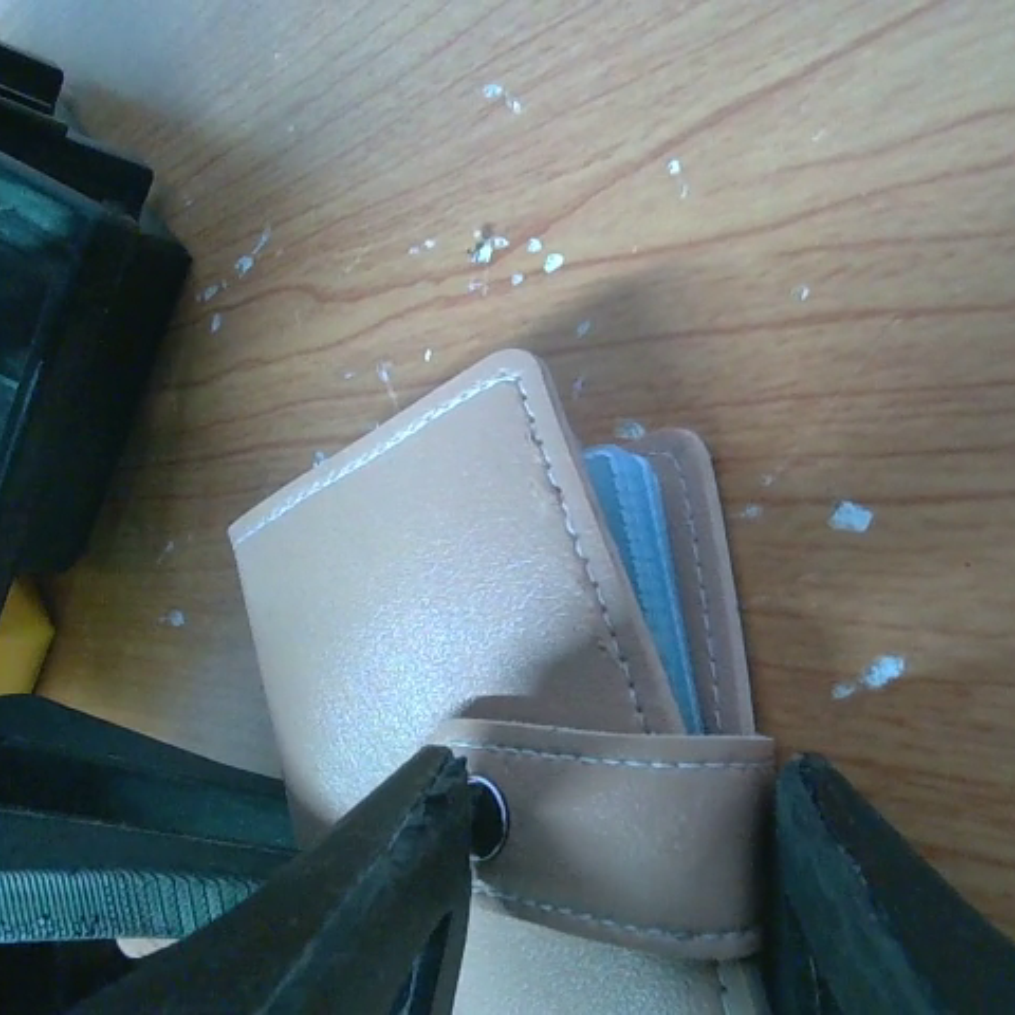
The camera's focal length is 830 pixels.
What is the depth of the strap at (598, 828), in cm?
8.9
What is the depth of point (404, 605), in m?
0.112
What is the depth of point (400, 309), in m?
0.152
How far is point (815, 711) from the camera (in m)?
0.097
